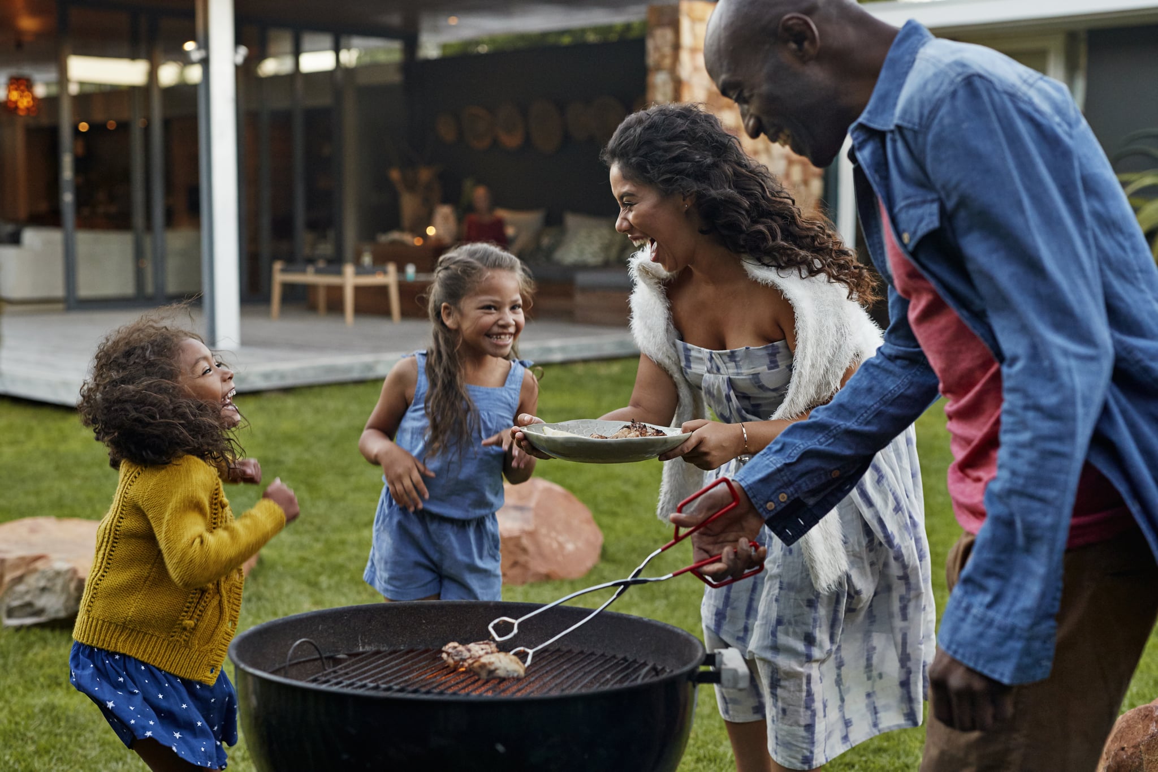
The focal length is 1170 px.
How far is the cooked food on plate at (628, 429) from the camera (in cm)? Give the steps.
Endpoints: (590, 435), (663, 431)
True span ≈ 14.3 cm
Apparent span = √((663 − 590)² + (435 − 431)²) = 73 px
Distance from the camera = focal length × true span / apparent span = 1170 × 14.3 / 73 = 229.2 cm
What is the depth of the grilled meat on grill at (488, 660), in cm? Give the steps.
Endpoints: (445, 663), (524, 663)
True span ≈ 13.2 cm
Apparent span = 524 − 445 = 79 px
Distance from the camera = focal length × true span / apparent span = 1170 × 13.2 / 79 = 195.5 cm
